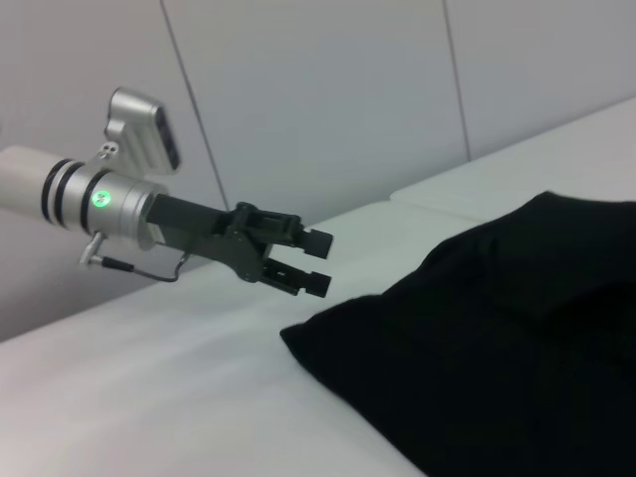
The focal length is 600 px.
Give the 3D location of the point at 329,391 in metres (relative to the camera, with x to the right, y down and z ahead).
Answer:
(0.004, 0.111, 0.442)

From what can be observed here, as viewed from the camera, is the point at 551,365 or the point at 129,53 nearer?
the point at 551,365

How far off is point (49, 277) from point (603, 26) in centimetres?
94.4

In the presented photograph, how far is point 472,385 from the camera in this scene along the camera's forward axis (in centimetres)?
39.9

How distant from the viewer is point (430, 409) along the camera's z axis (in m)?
0.385

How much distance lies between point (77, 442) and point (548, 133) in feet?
2.769

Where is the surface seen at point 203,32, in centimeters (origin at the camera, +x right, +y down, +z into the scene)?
(-15.7, -27.0, 78.8)

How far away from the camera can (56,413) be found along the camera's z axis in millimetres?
514

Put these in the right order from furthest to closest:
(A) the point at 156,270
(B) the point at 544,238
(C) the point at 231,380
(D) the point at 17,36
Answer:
(A) the point at 156,270 > (D) the point at 17,36 > (B) the point at 544,238 > (C) the point at 231,380

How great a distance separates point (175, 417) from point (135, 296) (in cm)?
30.8

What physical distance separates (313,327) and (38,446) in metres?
0.235

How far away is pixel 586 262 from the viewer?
0.529 m

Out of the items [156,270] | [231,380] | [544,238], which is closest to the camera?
[231,380]

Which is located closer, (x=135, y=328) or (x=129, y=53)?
(x=135, y=328)

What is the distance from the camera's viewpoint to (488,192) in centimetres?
78.7

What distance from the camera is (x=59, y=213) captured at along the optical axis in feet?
1.633

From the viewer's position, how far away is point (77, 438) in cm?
47.0

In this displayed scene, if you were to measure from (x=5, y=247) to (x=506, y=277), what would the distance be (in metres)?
0.602

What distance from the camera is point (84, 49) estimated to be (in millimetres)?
743

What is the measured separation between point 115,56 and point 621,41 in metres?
0.821

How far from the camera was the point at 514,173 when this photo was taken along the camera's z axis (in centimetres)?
83.6

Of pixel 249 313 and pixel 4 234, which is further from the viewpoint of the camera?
pixel 4 234

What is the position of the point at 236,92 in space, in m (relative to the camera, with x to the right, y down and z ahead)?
(-0.120, -0.200, 0.822)
